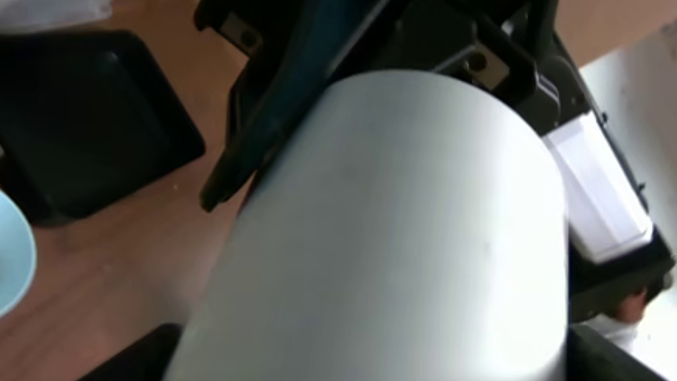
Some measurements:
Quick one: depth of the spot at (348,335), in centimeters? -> 6.5 cm
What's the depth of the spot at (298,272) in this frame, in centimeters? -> 7.3 cm
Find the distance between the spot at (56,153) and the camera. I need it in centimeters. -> 52.5 cm
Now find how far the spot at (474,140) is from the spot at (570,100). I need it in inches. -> 7.7 in
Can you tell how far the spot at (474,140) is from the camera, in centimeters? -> 9.1 cm
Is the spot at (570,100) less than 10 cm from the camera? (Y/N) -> N
